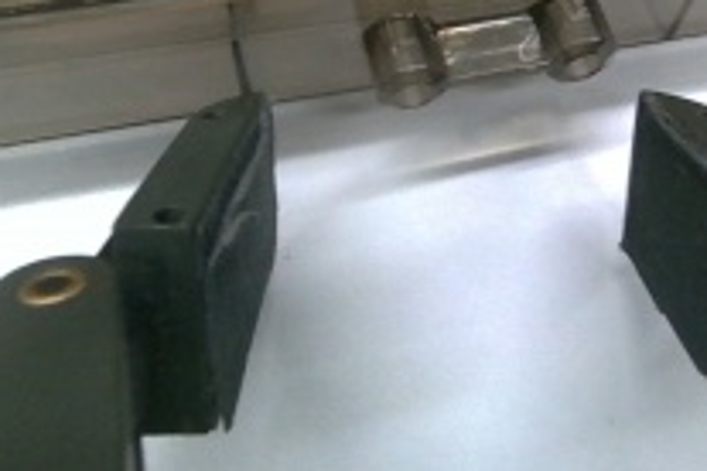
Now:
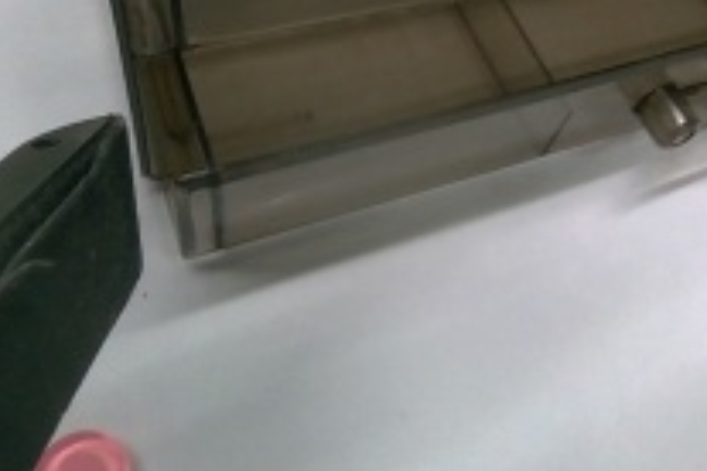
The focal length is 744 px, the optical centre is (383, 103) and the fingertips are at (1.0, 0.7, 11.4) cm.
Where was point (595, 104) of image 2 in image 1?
[309, 34]
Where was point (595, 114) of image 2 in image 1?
[311, 51]
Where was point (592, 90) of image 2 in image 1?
[288, 6]
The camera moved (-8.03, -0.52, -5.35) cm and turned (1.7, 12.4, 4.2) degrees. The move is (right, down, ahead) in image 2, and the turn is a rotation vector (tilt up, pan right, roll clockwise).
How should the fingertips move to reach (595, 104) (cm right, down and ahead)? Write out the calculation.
In image 1: (309, 34)
Lens distortion: small
Without the rotation = (309, 34) rotated by (-1.7, -12.4, -4.2) degrees = (136, 65)
Parallax in x = 136 - 595 = -459 px
Pixels from centre = 136 - 383 = -247 px
Depth = (focal length × move right - pixels from centre × move ahead) / parallax = (744 × (-8.03) - (-247) × (-5.35)) / (-459) = (-5974.32 - 1321.45) / (-459) = -7295.77 / (-459) = 15.9 cm
Right of the camera = (x - centre x) × depth / focal length = (595 - 383) × 15.9 / 744 = 4.5 cm
Down from the camera = (y - centre y) × depth / focal length = (104 - 103) × 15.9 / 744 = 0.0 cm
Offset = (right, down, depth) - fingertips = (4.5, 0.0, 15.9) - (1.0, 0.7, 11.4) = (3.5, -0.7, 4.5) cm
Between the fingers? no
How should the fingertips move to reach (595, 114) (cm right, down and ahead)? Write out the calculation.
In image 1: (311, 51)
Lens distortion: small
Without the rotation = (311, 51) rotated by (-1.7, -12.4, -4.2) degrees = (140, 83)
Parallax in x = 140 - 595 = -455 px
Pixels from centre = 140 - 383 = -243 px
Depth = (focal length × move right - pixels from centre × move ahead) / parallax = (744 × (-8.03) - (-243) × (-5.35)) / (-455) = (-5974.32 - 1300.05) / (-455) = -7274.37 / (-455) = 16.0 cm
Right of the camera = (x - centre x) × depth / focal length = (595 - 383) × 16.0 / 744 = 4.6 cm
Down from the camera = (y - centre y) × depth / focal length = (114 - 103) × 16.0 / 744 = 0.2 cm
Offset = (right, down, depth) - fingertips = (4.6, 0.2, 16.0) - (1.0, 0.7, 11.4) = (3.6, -0.5, 4.6) cm
Between the fingers? no
